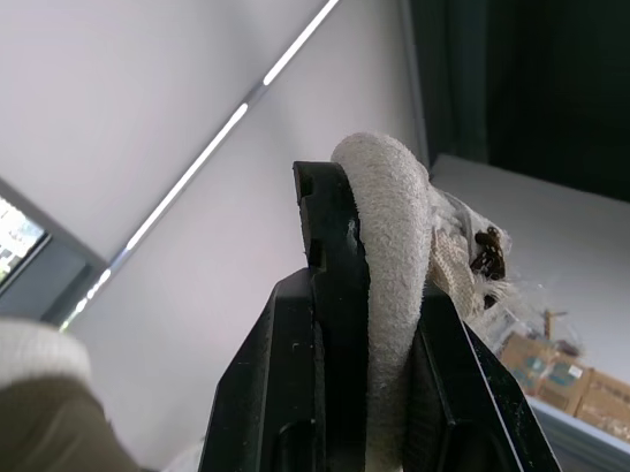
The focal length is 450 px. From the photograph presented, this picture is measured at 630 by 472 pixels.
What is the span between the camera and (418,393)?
0.224 feet

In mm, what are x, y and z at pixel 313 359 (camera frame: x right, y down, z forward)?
(0, 17, 64)

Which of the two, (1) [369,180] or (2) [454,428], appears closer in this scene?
(2) [454,428]

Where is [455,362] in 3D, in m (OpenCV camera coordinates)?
(0.020, 0.018, 0.066)

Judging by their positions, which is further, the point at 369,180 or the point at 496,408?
the point at 369,180

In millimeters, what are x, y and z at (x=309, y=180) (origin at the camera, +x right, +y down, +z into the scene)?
(-1, -11, 90)

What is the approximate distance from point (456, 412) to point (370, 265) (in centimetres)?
2.6

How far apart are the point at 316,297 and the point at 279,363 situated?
0.047 ft

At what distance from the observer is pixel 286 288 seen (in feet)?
0.264

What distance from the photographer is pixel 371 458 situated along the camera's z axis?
7.4 cm

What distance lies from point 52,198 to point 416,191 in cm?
109.8

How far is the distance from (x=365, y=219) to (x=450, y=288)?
36 mm

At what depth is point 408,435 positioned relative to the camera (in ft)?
0.237

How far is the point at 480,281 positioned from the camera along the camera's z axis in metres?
0.116

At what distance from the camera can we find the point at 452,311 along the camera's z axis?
0.076m

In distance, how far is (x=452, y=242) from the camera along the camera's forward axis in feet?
0.359

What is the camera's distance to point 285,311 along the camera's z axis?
7.4 cm

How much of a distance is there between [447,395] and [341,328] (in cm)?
1.9

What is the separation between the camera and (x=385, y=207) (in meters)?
0.078
